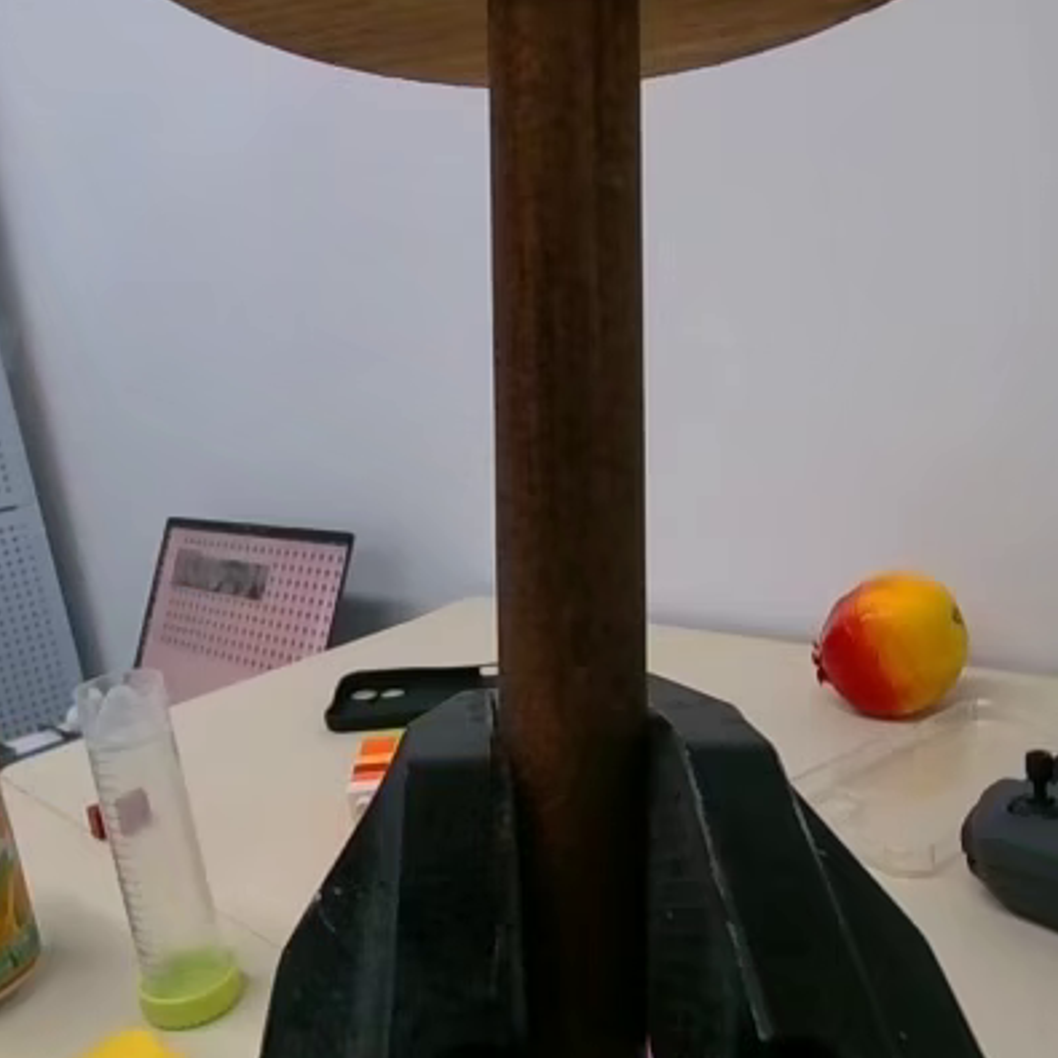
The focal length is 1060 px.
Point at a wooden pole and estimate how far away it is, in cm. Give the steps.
Pixel: (561, 36)
Opposite edges: (499, 624), (643, 623)
Size in pixels = √((643 - 499)² + (624 - 623)²) = 144 px
Real size ≈ 1.1 cm
Distance from the camera = focal length · real size / size in pixels = 1060 · 1.1 / 144 = 8.1 cm
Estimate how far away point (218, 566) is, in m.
1.018
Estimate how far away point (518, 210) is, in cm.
7.9
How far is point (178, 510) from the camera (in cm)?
114.6
